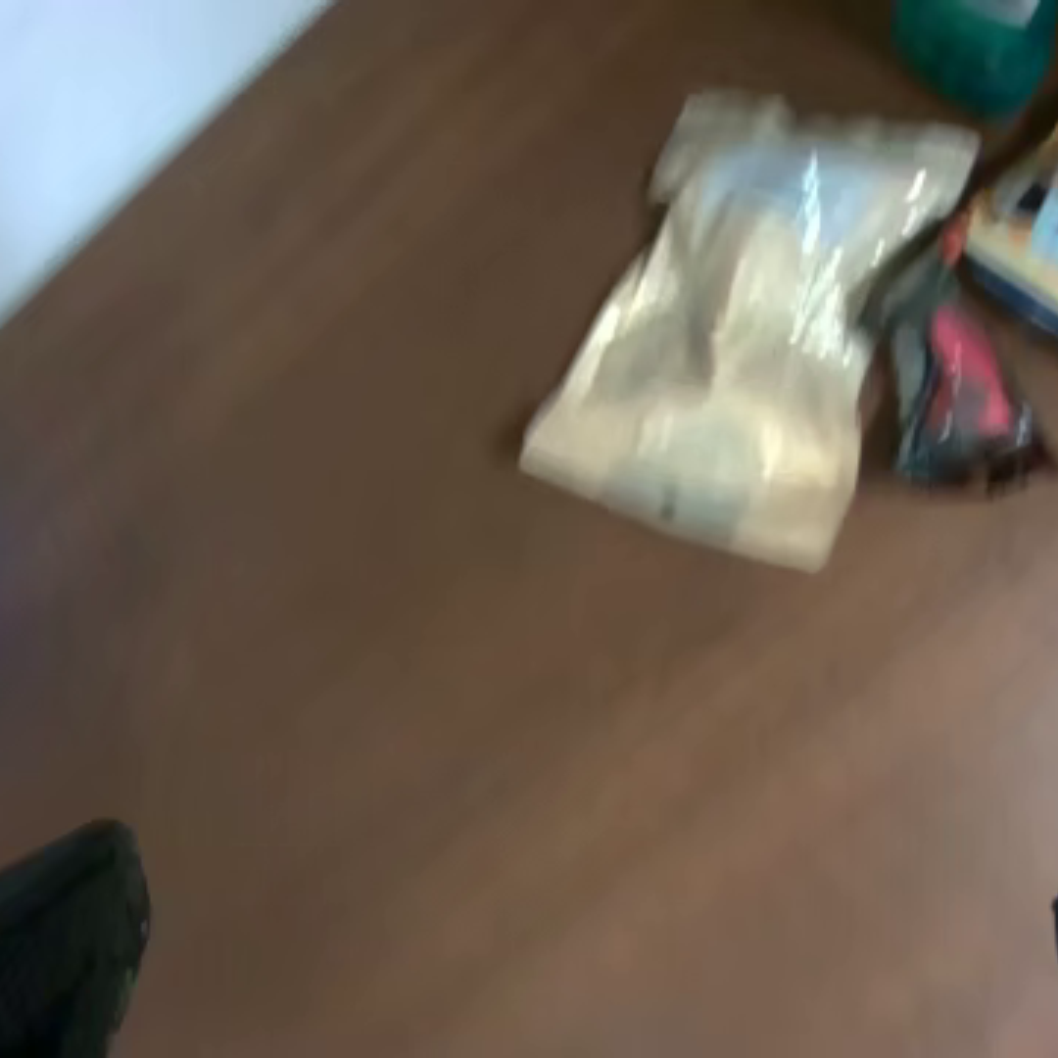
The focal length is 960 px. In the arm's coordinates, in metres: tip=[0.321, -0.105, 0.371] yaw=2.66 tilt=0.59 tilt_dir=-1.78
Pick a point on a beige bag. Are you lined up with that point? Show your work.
Beige bag: at (697, 427)
Where the gripper would land: (739, 700)
Offset right in the picture: about -0.017 m
Offset up in the picture: about 0.129 m
Picture right, in the arm's axes = (cos(yaw), sin(yaw)) = (cos(2.66), sin(2.66)) = (-0.886, 0.463)
Picture up, in the arm's axes = (-sin(yaw), cos(yaw)) = (-0.463, -0.886)
Move = offset right * picture right + offset up * picture up = -0.017 * (-0.886, 0.463) + 0.129 * (-0.463, -0.886) = (-0.045, -0.122) m
Goal = tip + move = (0.321, -0.105) + (-0.045, -0.122) = (0.276, -0.227) m
Distance to move = sqrt((-0.045)^2 + (-0.122)^2) = 0.130 m
Lined up (within 0.02 m)? 0.130 >= 0.02, so no
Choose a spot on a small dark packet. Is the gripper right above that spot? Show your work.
Small dark packet: at (971, 442)
Where the gripper would land: (739, 700)
Offset right in the picture: about 0.110 m
Offset up in the picture: about 0.122 m
Picture right, in the arm's axes = (cos(yaw), sin(yaw)) = (cos(2.66), sin(2.66)) = (-0.886, 0.463)
Picture up, in the arm's axes = (-sin(yaw), cos(yaw)) = (-0.463, -0.886)
Move = offset right * picture right + offset up * picture up = 0.110 * (-0.886, 0.463) + 0.122 * (-0.463, -0.886) = (-0.154, -0.057) m
Goal = tip + move = (0.321, -0.105) + (-0.154, -0.057) = (0.167, -0.162) m
Distance to move = sqrt((-0.154)^2 + (-0.057)^2) = 0.164 m
Lined up (within 0.02 m)? 0.164 >= 0.02, so no
